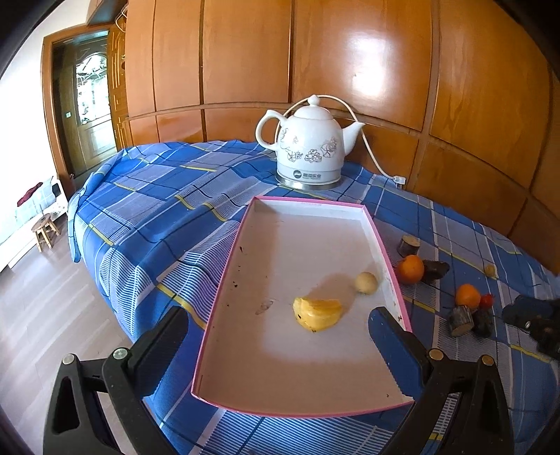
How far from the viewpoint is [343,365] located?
0.563 feet

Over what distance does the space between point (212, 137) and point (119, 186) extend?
1.379ft

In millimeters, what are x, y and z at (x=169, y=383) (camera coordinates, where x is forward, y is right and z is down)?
(150, -101, 130)

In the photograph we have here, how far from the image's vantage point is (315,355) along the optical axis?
18.0 centimetres

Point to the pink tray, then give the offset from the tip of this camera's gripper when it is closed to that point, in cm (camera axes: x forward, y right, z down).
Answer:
[224,284], offset (8.9, -5.7, 0.7)

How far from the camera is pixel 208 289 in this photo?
0.231 meters

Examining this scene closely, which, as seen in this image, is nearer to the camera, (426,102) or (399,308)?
(399,308)

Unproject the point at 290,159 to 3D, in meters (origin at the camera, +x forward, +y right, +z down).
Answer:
(0.413, 0.024, -0.173)

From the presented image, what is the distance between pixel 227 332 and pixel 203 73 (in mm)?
857

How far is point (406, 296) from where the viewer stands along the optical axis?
23.6 cm

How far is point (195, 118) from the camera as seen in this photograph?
73.2 centimetres

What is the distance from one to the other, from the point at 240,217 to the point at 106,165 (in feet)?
2.081

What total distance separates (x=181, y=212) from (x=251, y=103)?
478 millimetres

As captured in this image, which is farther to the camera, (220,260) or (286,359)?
(220,260)

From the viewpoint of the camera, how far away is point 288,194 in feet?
1.371

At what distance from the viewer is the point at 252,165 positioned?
0.517 m

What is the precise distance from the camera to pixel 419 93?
341mm
